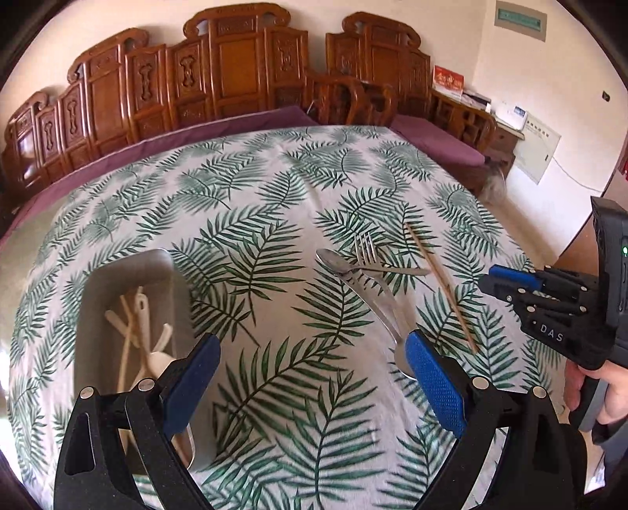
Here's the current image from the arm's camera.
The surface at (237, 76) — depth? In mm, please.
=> Maybe 842 mm.
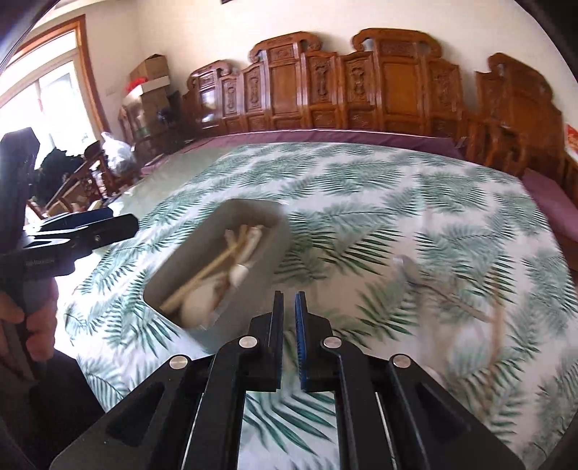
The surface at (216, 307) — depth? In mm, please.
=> Maybe 241 mm.
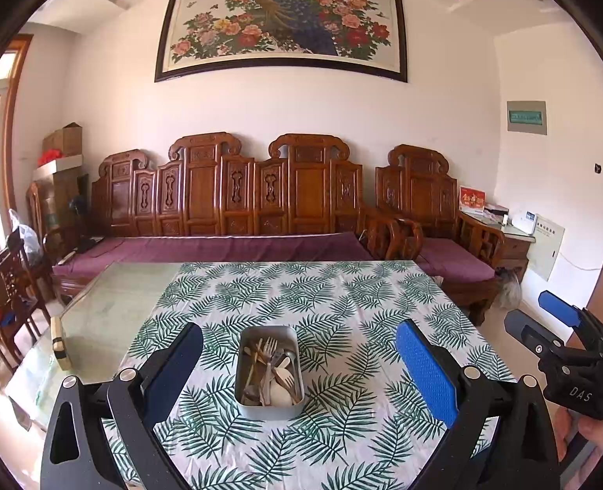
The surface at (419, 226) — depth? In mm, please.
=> Maybe 1043 mm.
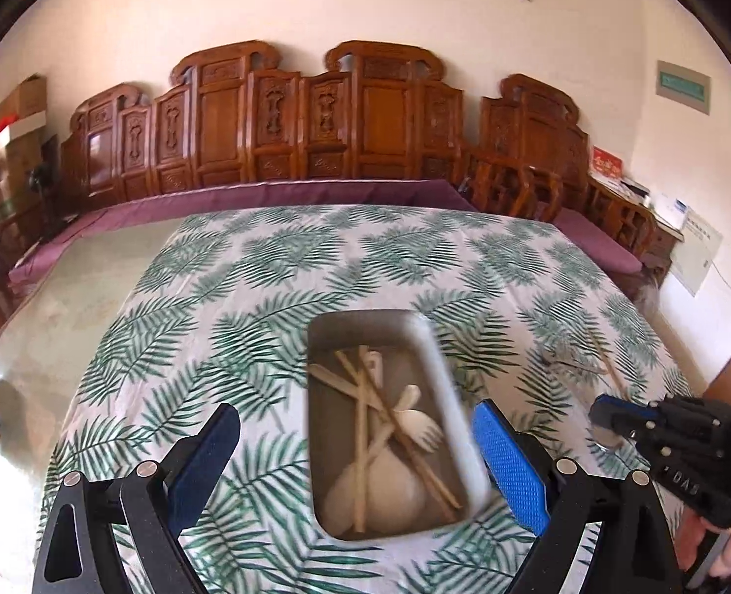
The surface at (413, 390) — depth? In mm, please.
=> Maybe 275 mm.
